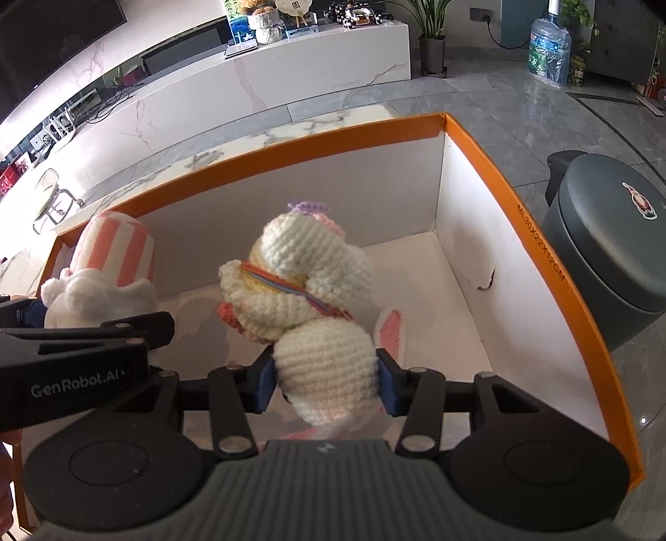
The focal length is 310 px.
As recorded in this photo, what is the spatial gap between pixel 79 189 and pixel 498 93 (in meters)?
2.19

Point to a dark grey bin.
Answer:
(612, 249)

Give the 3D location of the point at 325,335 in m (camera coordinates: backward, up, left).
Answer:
(-0.116, -0.021, 0.001)

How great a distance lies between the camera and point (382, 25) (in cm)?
101.0

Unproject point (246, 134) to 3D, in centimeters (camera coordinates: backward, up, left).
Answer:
(-117.0, 60.7, 34.0)

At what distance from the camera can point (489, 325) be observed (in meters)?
0.18

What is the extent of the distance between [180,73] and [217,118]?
30.9 centimetres

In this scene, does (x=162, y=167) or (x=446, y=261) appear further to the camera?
(x=162, y=167)

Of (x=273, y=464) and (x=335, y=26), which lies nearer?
(x=273, y=464)

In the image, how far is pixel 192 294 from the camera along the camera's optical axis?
0.25 meters

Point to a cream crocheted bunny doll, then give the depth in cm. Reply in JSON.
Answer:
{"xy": [308, 266], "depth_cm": 12.0}

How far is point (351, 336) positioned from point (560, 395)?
0.336 ft

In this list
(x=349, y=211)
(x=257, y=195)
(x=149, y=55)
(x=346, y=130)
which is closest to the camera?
(x=346, y=130)

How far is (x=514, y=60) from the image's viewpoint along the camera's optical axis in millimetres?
1357

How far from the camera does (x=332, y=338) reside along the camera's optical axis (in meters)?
0.12

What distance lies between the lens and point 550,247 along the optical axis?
10.1 cm

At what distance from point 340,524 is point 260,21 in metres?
1.49

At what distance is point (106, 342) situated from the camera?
0.09m

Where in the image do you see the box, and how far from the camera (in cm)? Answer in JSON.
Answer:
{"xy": [291, 145], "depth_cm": 16.2}

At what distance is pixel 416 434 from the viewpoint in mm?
61

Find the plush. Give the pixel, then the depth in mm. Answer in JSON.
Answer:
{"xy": [112, 258], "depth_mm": 133}
